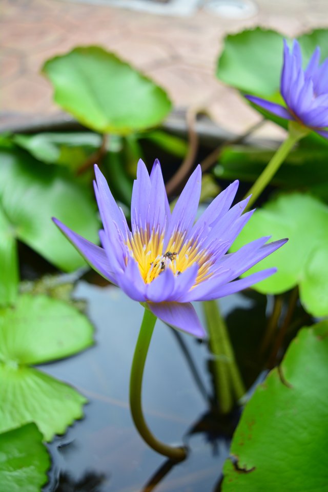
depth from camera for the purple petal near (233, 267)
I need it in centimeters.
34.0 cm
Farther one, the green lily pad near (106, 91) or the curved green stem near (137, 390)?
the green lily pad
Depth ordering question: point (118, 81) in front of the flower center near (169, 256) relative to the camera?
no
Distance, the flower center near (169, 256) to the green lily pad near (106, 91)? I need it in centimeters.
31.5 cm
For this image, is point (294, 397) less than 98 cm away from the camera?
yes
